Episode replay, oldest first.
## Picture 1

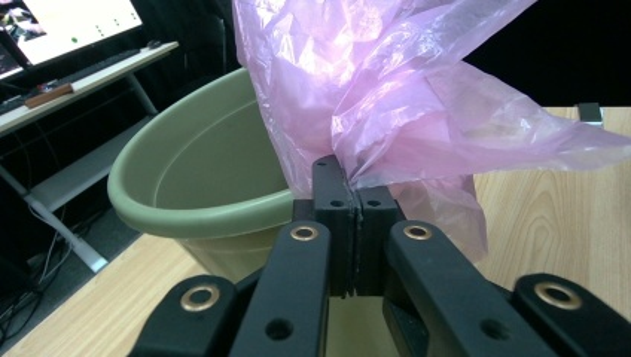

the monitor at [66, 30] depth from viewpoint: 1.59m
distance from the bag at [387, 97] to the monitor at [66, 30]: 2.07m
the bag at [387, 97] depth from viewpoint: 0.11m
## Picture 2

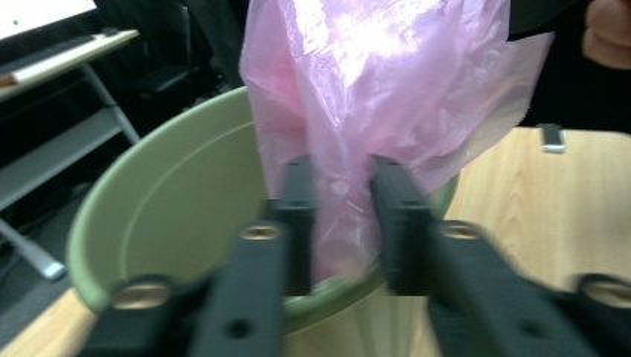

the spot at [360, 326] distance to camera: 0.13m
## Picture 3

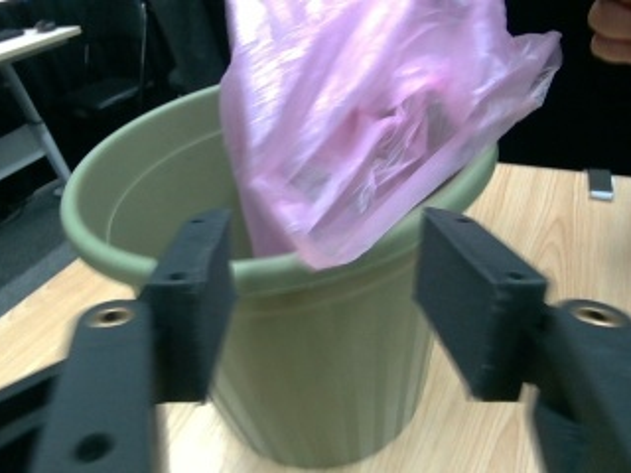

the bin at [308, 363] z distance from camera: 0.19m
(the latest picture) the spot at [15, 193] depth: 1.99m
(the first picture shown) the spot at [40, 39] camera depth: 1.53m
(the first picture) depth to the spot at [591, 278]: 0.25m
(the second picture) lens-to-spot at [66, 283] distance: 1.38m
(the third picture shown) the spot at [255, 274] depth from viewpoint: 0.14m
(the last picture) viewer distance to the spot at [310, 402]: 0.22m
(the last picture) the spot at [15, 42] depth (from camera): 1.45m
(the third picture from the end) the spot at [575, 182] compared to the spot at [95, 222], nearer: the spot at [575, 182]
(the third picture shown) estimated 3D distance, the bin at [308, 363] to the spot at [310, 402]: 0.04m
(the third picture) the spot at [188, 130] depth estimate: 0.30m
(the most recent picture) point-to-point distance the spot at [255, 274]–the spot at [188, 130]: 0.19m
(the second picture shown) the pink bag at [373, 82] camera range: 0.11m
